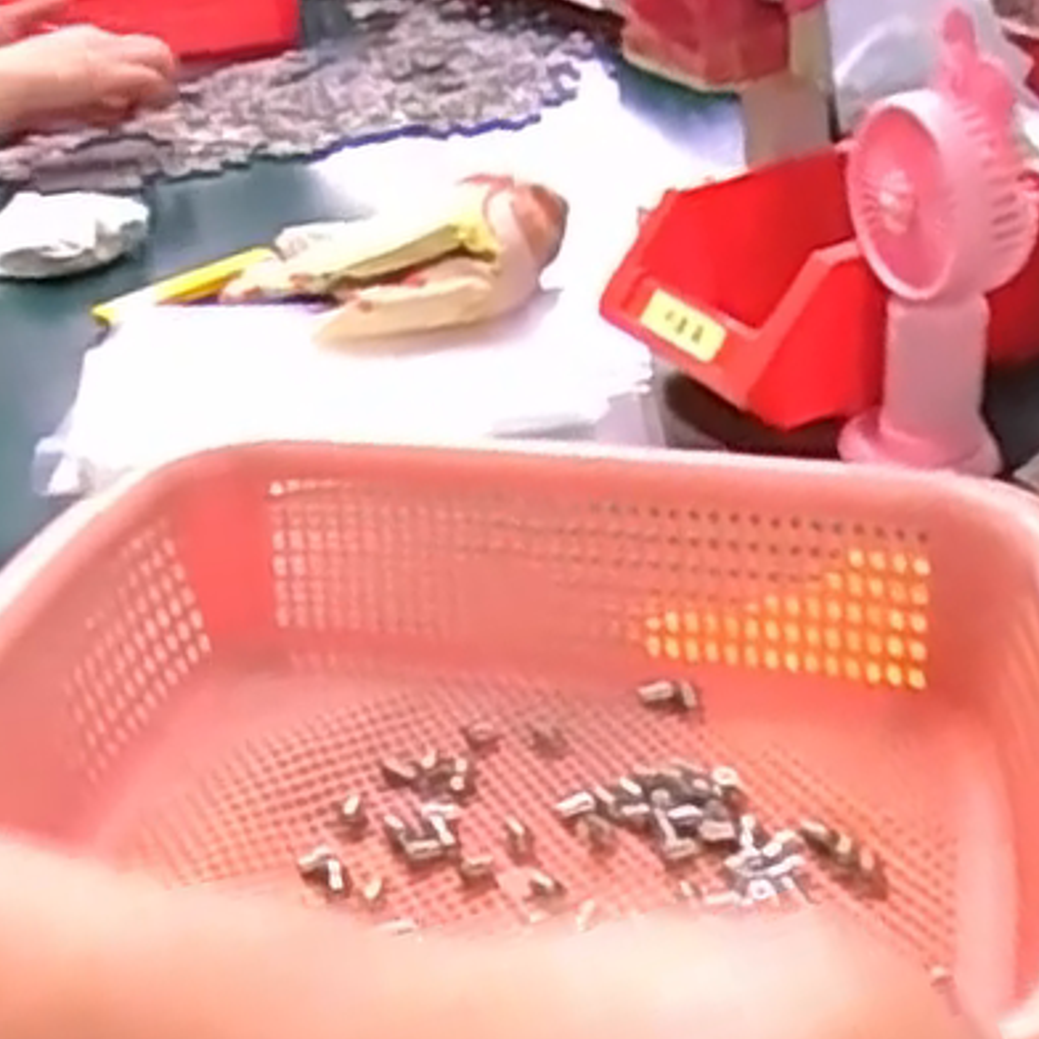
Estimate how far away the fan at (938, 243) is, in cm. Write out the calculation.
Opposite edges: (952, 8), (938, 469)
Physical size ≈ 17.4 cm
Size in pixels = √((952 − 938)² + (469 − 8)²) = 461 px
Focal length ≈ 1670 px
Depth = focal length × physical size ÷ size in pixels = 1670 × 17.4 ÷ 461 = 63.0 cm
